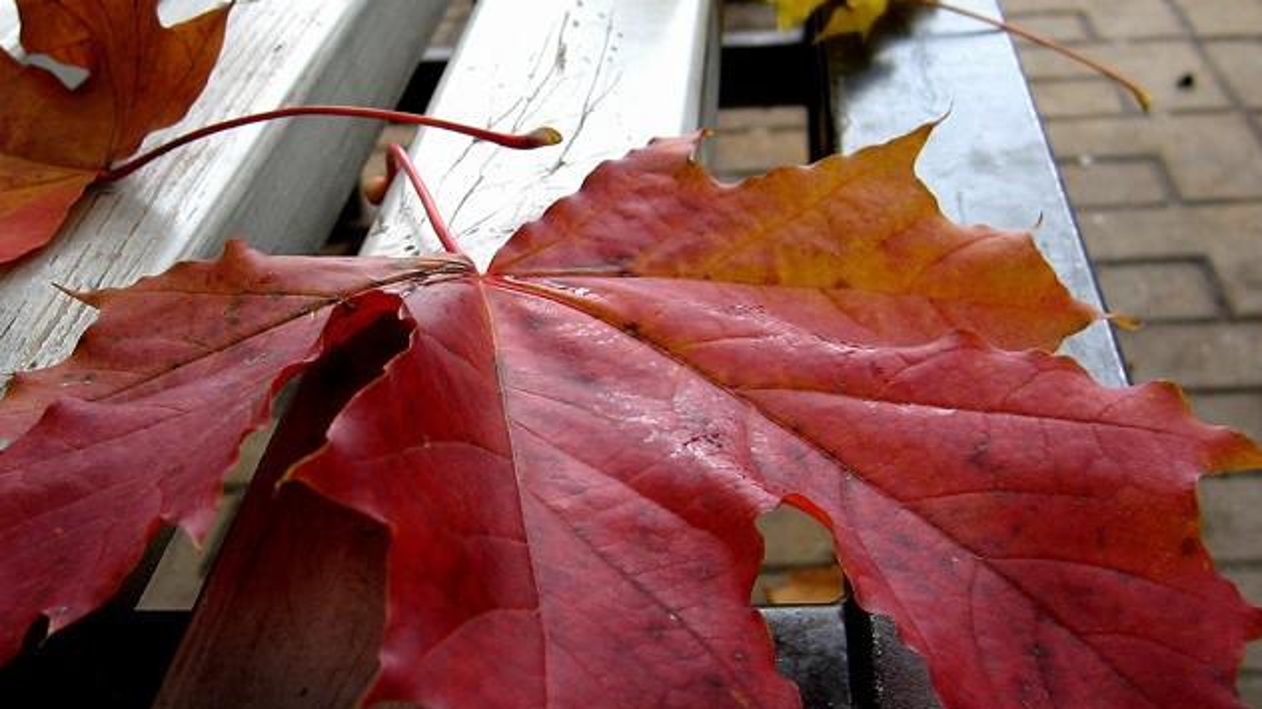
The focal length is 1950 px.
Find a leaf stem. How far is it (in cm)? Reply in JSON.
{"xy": [342, 112], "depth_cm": 31.9}
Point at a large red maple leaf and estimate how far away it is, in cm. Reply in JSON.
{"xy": [661, 480], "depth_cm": 25.3}
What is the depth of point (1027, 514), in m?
0.252
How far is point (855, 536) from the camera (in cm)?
25.1
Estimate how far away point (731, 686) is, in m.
0.237
